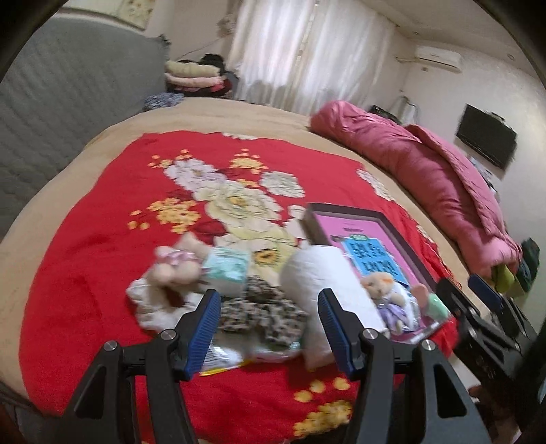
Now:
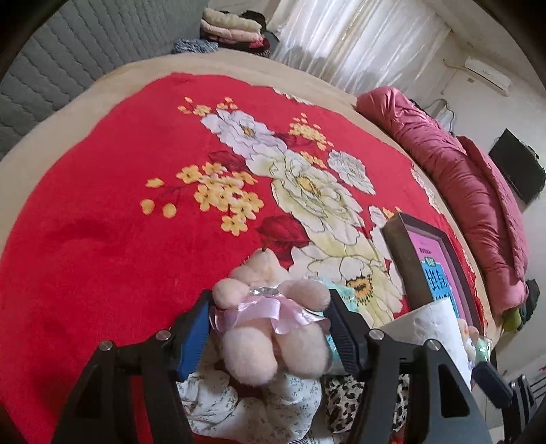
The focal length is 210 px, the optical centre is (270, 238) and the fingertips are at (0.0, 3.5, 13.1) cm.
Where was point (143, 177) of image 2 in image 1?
[127, 211]
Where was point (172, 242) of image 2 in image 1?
[145, 242]
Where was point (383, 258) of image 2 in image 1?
[294, 237]
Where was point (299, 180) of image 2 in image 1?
[230, 199]
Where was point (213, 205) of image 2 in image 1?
[168, 220]
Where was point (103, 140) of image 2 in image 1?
[100, 192]
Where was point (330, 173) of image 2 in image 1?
[260, 189]
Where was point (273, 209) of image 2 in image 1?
[206, 218]
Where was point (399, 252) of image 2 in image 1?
[312, 232]
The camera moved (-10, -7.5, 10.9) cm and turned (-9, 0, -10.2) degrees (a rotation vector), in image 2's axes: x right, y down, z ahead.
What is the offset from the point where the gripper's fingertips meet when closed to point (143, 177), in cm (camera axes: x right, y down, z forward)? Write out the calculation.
Match in image 1: (127, 211)
Lens distortion: too large to triangulate
Depth ≈ 17.4 cm
Right of the camera ≈ -12.7 cm
Down from the camera ≈ -6.1 cm
Offset = (right, down, depth) - fingertips = (-12.7, -6.1, 17.4) - (0.0, 3.5, 13.1) = (-12.7, -9.6, 4.3) cm
Between the fingers? no
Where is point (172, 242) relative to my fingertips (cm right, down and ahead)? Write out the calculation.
Match in image 1: (145, 242)
Lens distortion: too large to triangulate
Depth ≈ 15.4 cm
Right of the camera ≈ -7.8 cm
Down from the camera ≈ 0.3 cm
Offset = (right, down, depth) - fingertips = (-7.8, 0.3, 15.4) - (0.0, 3.5, 13.1) = (-7.8, -3.2, 2.3) cm
Between the fingers? no
